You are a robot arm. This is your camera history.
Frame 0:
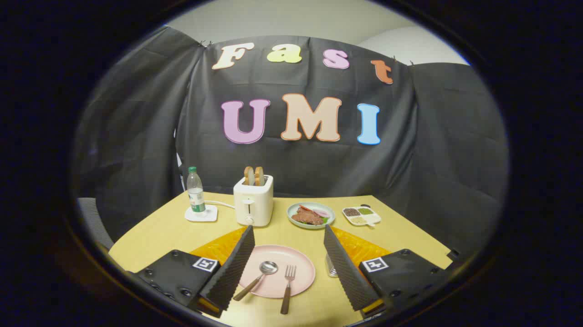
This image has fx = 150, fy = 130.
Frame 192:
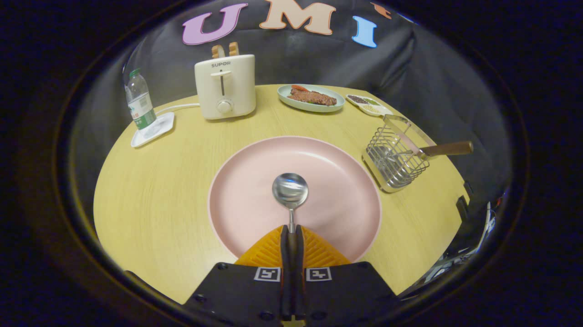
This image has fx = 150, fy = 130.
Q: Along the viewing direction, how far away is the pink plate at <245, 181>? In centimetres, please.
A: 18.8
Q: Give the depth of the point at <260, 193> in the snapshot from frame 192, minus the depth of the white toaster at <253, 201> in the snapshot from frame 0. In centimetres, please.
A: -25.8
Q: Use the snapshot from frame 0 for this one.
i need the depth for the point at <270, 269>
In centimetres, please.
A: 28.2
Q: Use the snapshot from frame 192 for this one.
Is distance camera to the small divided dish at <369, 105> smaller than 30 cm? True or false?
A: false
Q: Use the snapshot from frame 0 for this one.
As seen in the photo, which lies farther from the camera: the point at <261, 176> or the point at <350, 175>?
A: point at <350, 175>
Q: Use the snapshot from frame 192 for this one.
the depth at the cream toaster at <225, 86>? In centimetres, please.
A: 22.0
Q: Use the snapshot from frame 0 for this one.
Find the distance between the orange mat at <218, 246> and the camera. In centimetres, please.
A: 9.0
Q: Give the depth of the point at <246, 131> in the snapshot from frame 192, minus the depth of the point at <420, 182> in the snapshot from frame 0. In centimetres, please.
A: -50.4
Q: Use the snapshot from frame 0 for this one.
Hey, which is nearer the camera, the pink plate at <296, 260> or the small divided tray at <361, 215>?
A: pink plate
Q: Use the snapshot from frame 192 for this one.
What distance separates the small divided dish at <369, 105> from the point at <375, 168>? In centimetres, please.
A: 37.9
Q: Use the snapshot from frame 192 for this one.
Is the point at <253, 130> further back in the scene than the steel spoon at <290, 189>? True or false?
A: true
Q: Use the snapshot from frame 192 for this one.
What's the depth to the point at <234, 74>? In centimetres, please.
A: 20.6
